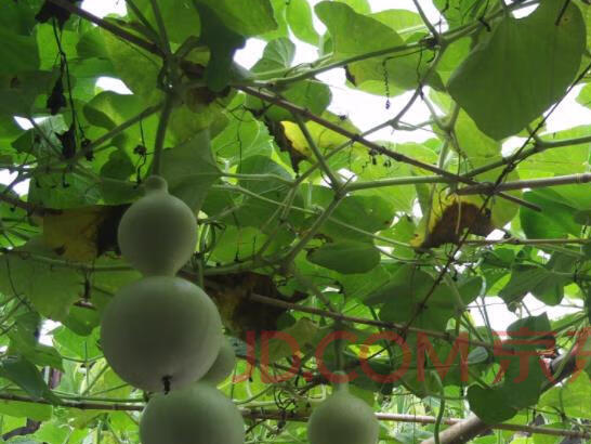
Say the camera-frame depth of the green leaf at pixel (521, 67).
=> 1574 mm from the camera.
